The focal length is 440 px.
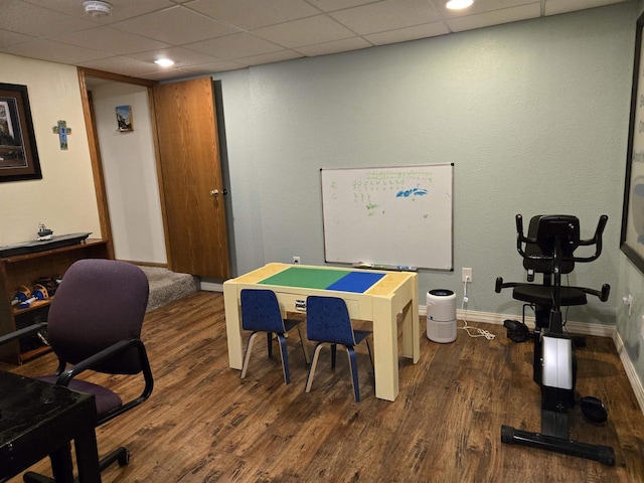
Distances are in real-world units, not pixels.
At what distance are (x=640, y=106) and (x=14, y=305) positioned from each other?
180 inches

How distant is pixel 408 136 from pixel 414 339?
1.73 m

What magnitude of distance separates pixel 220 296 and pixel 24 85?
260 centimetres

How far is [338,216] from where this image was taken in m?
4.14

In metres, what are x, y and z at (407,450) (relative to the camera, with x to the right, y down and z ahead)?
(0.41, 1.01, 2.14)

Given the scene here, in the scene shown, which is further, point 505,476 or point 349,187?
point 349,187

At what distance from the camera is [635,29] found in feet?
9.61

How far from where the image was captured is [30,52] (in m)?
3.46

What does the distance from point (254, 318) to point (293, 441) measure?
2.63 ft

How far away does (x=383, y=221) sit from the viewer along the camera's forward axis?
3.94m

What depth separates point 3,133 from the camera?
3.43 meters

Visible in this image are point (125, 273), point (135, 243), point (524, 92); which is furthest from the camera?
point (135, 243)

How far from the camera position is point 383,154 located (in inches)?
152

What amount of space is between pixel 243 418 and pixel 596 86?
322cm

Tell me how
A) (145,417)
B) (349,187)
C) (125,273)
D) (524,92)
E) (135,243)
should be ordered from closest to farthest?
(125,273), (145,417), (524,92), (349,187), (135,243)

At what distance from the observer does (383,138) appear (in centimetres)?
383

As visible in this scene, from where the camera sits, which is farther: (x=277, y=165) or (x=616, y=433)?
(x=277, y=165)

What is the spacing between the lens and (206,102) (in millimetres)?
4410

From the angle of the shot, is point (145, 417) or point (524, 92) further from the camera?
point (524, 92)

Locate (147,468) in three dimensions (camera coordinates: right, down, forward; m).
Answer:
(-0.83, 1.08, 2.10)

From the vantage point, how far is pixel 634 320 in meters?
2.64

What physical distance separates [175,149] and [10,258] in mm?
1972

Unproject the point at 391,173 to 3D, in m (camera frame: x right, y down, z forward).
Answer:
(0.61, -0.59, 3.84)
